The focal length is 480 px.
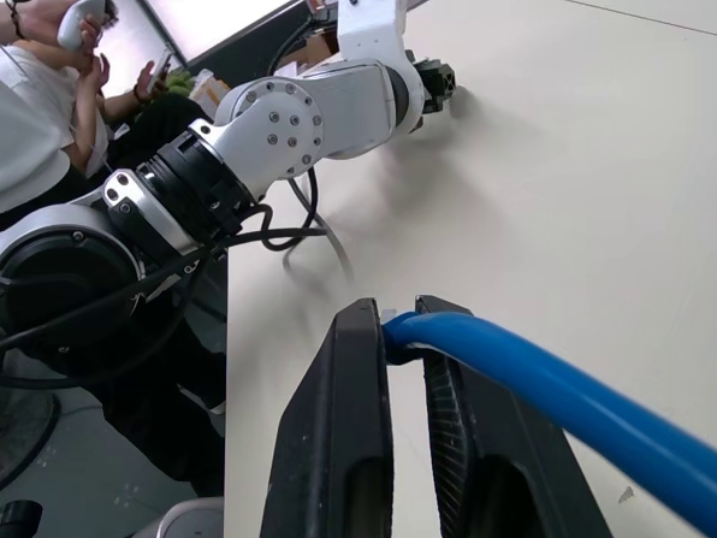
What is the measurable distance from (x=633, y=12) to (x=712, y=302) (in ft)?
1.013

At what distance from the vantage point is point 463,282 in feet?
0.924

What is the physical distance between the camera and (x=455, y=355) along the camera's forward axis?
0.066m

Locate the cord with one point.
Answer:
(535,384)

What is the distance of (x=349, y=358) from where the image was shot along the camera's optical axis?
0.071 metres

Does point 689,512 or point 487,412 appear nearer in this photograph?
point 689,512

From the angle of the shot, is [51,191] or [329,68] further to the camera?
[51,191]

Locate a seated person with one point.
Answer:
[18, 89]

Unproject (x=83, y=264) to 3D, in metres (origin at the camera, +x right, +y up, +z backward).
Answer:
(-0.143, 0.002, -0.243)

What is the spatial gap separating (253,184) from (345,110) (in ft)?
0.246

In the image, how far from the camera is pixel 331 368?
0.070 metres

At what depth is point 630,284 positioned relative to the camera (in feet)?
0.758

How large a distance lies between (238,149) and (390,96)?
10.7cm

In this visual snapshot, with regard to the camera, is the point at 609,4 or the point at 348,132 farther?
the point at 609,4

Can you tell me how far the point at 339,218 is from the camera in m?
0.388

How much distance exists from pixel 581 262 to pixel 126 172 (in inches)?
9.86

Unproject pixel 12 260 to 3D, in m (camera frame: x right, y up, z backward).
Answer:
(-0.172, 0.004, -0.231)

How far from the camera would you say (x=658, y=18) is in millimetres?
376

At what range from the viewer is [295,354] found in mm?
304
